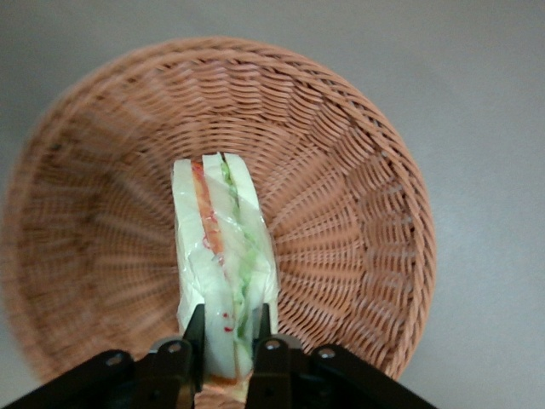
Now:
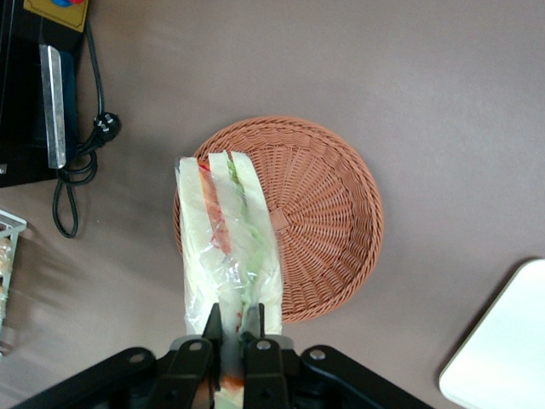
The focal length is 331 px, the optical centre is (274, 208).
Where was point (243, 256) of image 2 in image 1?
moved
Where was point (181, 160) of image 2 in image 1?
moved
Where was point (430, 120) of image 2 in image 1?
[530, 182]
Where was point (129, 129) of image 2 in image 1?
out of view
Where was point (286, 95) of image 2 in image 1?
[322, 47]
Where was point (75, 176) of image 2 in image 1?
out of view
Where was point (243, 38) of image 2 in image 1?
out of view
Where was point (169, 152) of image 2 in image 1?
[67, 56]
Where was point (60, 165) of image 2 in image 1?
out of view
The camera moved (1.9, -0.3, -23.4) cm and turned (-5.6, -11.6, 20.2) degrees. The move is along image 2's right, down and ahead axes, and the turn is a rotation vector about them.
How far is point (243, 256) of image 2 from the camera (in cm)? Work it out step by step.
In image 1: it moved, so can't triangulate
Estimated depth ≈ 15.4 cm
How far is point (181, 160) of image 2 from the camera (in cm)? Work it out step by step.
In image 1: it moved, so can't triangulate
Estimated depth ≈ 19.6 cm
